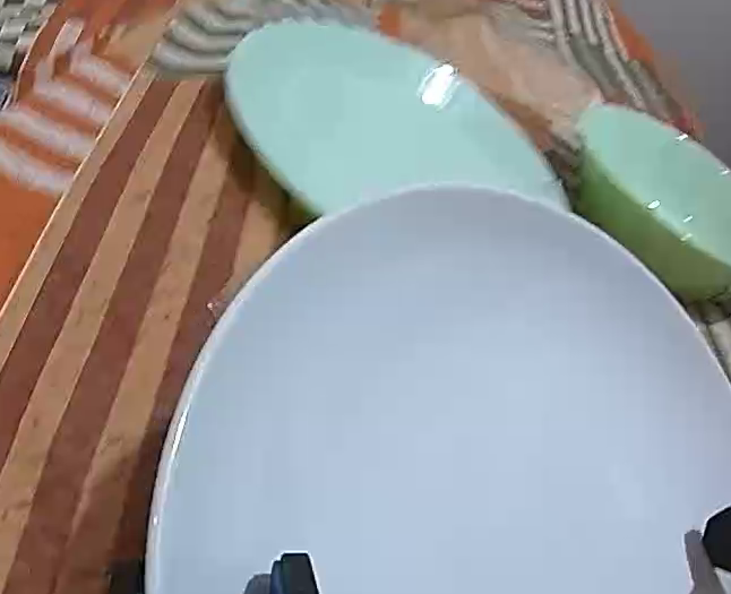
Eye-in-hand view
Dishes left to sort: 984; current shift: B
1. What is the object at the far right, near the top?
A green bowl
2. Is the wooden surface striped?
Yes, it has light and dark stripes
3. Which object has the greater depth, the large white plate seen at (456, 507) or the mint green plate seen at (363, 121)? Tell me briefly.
The mint green plate is the more distant one.
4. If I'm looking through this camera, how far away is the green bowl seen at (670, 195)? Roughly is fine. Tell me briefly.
The green bowl seen at (670, 195) sits about 42cm away.
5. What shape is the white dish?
Round
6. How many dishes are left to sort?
984 dishes
